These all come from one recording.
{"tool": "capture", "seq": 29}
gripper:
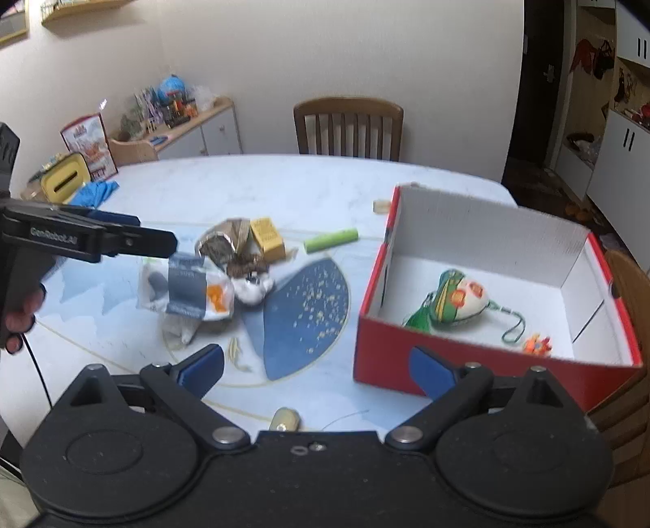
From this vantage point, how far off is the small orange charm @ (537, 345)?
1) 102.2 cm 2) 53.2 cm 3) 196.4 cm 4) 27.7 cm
4) 27.7 cm
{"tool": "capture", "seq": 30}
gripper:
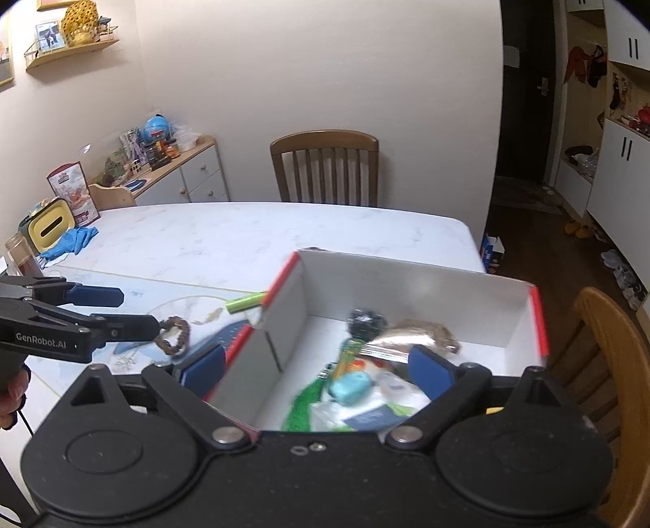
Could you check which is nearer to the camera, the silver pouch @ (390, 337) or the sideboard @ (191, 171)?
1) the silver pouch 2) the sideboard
1) the silver pouch
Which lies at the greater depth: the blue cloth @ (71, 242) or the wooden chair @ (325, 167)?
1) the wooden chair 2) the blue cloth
1) the wooden chair
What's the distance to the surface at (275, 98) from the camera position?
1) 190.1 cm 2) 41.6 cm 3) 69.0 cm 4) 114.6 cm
4) 114.6 cm
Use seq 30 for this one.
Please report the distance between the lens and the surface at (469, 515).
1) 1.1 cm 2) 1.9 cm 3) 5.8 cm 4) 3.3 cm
4) 3.3 cm
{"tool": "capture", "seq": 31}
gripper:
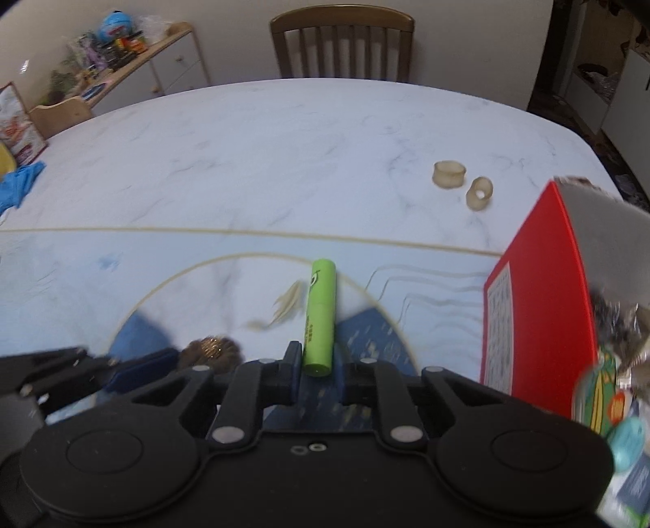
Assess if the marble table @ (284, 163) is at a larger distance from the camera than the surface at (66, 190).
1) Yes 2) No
2) No
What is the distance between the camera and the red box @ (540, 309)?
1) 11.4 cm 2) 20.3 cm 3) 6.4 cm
1) 11.4 cm
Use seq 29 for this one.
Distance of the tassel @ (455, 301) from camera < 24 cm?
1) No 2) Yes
1) No
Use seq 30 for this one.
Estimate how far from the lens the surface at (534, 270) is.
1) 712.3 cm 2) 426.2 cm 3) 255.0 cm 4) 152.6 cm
4) 152.6 cm
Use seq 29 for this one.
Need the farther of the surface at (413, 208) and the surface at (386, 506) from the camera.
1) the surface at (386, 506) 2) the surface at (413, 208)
2) the surface at (413, 208)
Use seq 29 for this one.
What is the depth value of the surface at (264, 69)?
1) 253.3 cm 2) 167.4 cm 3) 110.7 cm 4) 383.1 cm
3) 110.7 cm
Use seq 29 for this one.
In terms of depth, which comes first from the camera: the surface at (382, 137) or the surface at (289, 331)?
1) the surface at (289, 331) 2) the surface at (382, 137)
1) the surface at (289, 331)
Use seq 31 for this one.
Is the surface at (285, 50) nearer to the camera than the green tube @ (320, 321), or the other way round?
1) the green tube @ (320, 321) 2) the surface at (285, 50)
1) the green tube @ (320, 321)
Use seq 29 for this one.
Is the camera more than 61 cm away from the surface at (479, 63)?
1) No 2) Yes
2) Yes
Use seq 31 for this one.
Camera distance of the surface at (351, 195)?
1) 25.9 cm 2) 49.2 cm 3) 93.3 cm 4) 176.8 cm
1) 25.9 cm
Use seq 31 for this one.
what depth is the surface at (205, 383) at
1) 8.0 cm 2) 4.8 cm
1) 8.0 cm
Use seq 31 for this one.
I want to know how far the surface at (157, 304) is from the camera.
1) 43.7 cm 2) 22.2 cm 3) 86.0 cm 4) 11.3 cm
2) 22.2 cm
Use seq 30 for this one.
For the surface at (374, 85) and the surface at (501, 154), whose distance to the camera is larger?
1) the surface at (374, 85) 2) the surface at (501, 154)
2) the surface at (501, 154)
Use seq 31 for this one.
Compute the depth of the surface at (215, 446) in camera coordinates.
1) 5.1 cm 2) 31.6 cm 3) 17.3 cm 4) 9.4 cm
1) 5.1 cm
